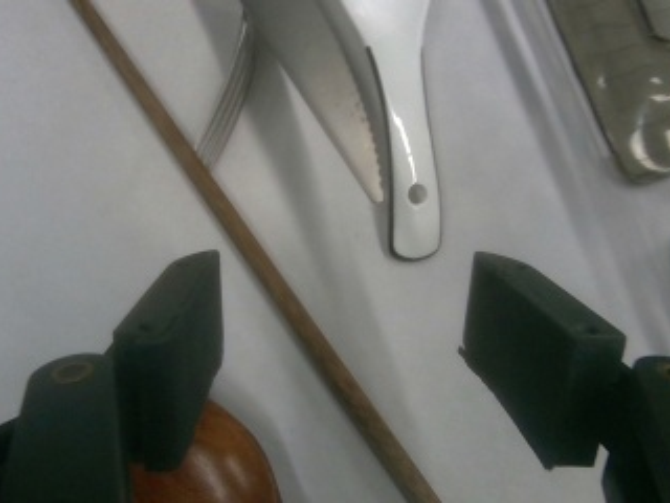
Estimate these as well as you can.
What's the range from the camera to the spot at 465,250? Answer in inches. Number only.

6.1

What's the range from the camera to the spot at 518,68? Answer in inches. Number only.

6.7

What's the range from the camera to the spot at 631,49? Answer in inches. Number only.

5.8

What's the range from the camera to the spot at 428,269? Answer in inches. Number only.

6.0

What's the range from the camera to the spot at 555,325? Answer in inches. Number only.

2.8

